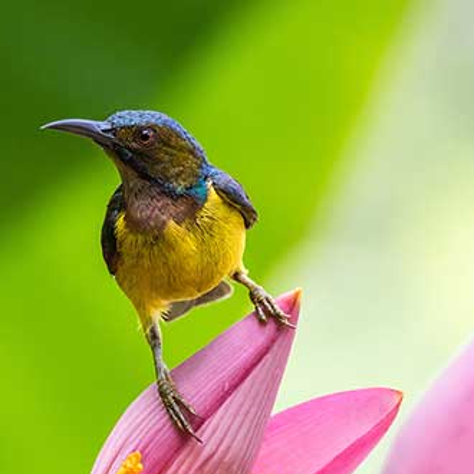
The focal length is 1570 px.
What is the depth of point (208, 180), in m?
0.384
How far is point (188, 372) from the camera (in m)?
0.390
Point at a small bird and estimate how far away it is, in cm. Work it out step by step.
Pixel: (171, 229)
Endpoints: (140, 111), (197, 438)
Size in pixels = sqrt((197 - 140)^2 + (438 - 111)^2) = 332 px
Real size ≈ 7.9 cm
Distance = focal length * real size / size in pixels = 1570 * 7.9 / 332 = 37.4 cm
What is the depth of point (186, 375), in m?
0.390
